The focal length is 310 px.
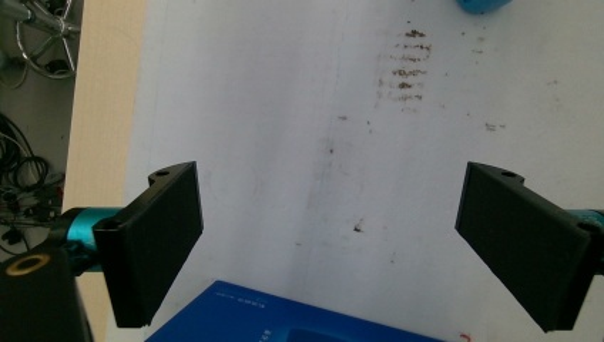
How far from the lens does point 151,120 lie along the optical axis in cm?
31.5

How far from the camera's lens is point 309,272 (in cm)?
29.4

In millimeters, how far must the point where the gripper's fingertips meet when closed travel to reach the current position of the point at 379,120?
182

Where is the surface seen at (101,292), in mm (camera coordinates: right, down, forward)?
(-223, 138, 343)

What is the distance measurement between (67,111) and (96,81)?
2.947 feet

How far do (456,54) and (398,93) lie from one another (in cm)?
5.8

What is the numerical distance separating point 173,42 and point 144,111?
7.6 centimetres

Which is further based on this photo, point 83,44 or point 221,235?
point 83,44

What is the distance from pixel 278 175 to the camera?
294 mm

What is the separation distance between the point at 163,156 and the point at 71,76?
826 millimetres

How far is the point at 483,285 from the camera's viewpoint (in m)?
0.27

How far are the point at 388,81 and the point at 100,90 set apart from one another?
0.31 metres

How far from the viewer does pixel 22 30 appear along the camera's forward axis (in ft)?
3.05

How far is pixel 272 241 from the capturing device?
29.8 centimetres

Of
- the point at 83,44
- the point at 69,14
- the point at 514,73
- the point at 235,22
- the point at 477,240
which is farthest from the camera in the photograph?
the point at 69,14

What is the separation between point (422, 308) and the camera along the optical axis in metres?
0.28

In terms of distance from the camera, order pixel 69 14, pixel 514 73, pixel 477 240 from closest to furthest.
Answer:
pixel 477 240 < pixel 514 73 < pixel 69 14

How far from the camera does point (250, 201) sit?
0.30 meters

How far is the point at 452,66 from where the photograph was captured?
26.4 centimetres

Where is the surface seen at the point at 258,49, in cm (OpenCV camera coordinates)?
(-4.0, -11.5, 29.2)

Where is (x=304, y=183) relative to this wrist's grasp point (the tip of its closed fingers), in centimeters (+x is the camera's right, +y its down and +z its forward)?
(-0.7, 0.5, 17.8)

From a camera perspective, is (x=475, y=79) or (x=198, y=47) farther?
(x=198, y=47)

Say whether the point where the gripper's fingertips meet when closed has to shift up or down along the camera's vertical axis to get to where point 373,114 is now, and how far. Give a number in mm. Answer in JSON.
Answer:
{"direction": "up", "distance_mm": 57}

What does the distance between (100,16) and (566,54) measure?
455mm

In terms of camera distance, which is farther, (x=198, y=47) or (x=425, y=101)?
(x=198, y=47)

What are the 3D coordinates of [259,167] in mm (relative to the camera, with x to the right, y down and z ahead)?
(-39, -3, 297)

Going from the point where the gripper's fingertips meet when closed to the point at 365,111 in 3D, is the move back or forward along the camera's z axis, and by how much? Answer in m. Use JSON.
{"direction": "forward", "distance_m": 0.166}
